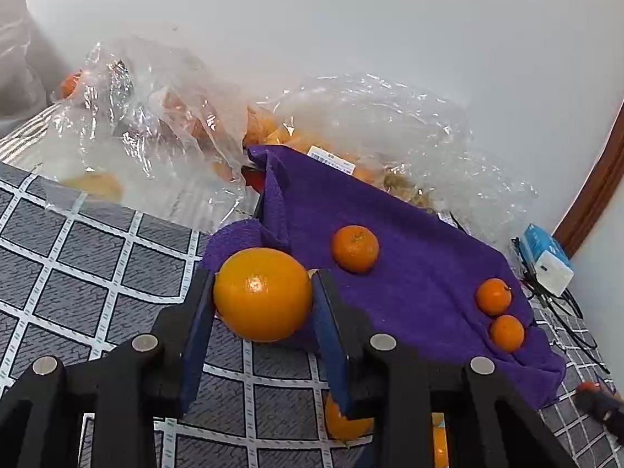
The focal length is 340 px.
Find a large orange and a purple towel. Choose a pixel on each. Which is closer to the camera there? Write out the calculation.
Large orange: pixel (260, 288), depth: about 10.5 cm
Purple towel: pixel (419, 290), depth: about 28.7 cm
Comparison: 10.5 < 28.7
Closer to the camera: large orange
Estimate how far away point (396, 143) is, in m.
0.436
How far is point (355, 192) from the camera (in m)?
0.357
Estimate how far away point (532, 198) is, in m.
0.398
